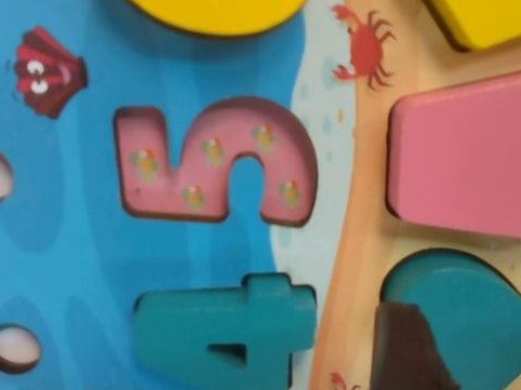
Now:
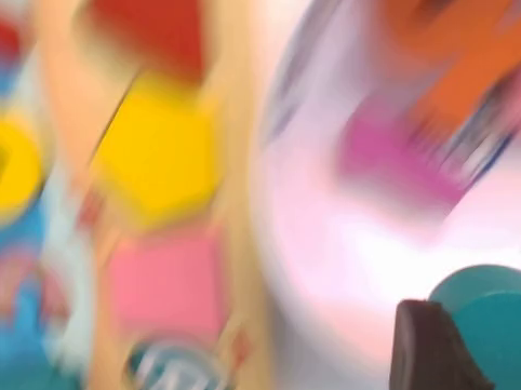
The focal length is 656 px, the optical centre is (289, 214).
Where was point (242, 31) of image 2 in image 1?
out of view
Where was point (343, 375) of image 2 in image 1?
out of view
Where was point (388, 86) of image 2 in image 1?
out of view
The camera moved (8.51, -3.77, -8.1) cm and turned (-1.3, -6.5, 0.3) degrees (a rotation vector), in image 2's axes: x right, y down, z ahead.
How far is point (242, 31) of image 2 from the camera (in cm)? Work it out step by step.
Same point in image 1: out of view, so can't triangulate
Depth ≈ 18.1 cm
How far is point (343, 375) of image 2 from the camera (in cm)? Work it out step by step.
Same point in image 1: out of view, so can't triangulate
Depth ≈ 22.1 cm
